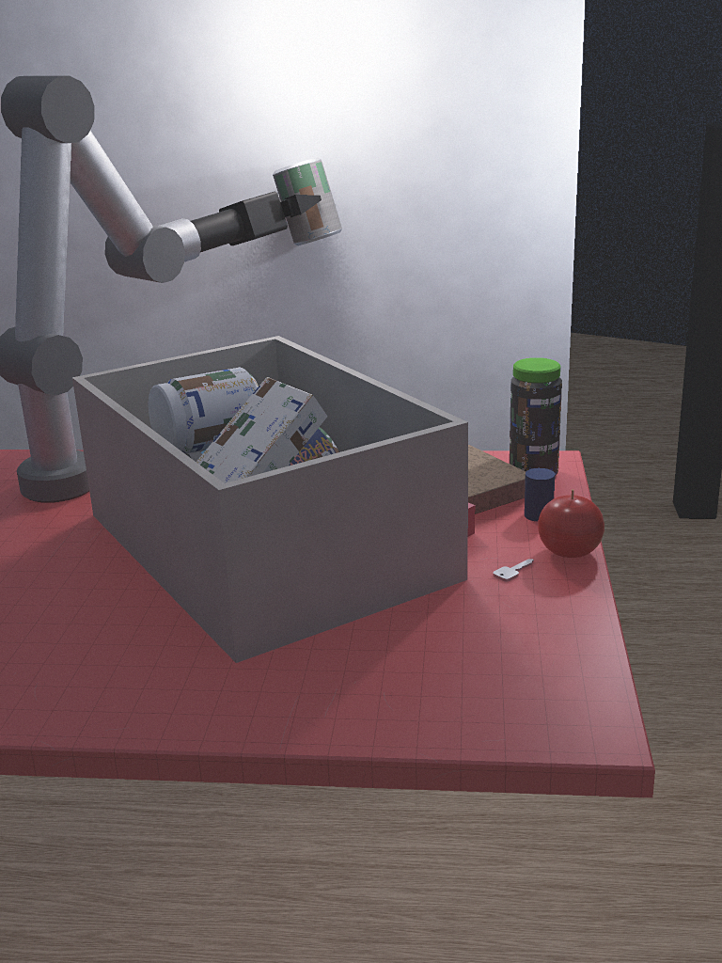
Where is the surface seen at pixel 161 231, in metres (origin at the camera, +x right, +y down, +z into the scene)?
(-0.255, -0.319, 1.362)

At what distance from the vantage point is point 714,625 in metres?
2.40

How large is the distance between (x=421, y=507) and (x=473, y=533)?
0.572 feet

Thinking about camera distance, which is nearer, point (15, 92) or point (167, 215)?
point (15, 92)

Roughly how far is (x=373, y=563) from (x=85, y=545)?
36.3 cm

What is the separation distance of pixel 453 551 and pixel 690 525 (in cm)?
197.9

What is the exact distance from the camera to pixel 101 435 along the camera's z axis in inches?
45.00

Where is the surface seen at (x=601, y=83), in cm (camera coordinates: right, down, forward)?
(93.4, -154.8, 414.7)

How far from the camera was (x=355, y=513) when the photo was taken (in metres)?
0.97

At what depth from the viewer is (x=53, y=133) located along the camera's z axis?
3.825ft

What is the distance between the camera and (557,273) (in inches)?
63.16

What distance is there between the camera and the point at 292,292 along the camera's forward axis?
1.66 meters

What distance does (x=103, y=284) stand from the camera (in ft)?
5.51

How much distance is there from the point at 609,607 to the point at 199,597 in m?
0.39

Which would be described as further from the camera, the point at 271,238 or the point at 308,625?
the point at 271,238

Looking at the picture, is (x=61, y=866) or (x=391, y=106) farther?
(x=61, y=866)

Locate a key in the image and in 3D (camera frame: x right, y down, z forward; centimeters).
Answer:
(511, 572), at (15.3, 9.2, 108.2)

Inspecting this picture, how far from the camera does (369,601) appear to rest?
101.7 cm
